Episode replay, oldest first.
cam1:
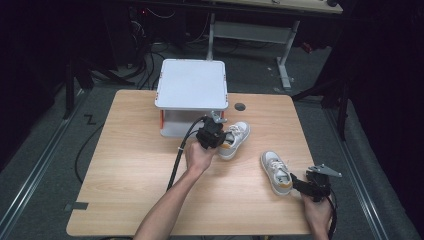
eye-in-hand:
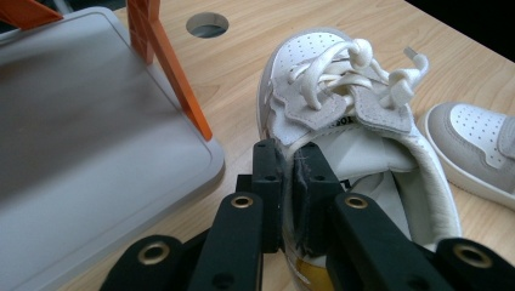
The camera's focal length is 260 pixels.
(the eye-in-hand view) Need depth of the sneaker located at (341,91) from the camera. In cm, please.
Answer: 10.8 cm
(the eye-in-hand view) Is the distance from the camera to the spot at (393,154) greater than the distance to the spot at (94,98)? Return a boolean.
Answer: false
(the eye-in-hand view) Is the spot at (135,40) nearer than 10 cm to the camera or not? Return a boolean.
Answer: false
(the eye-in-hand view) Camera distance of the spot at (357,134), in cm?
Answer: 9.6 cm
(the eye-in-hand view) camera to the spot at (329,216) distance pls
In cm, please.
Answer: 7.5 cm
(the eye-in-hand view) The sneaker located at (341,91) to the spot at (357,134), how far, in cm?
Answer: 2.2 cm
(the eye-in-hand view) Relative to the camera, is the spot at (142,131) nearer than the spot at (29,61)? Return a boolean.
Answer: true
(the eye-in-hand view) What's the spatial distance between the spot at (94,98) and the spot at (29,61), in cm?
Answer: 8.5 cm
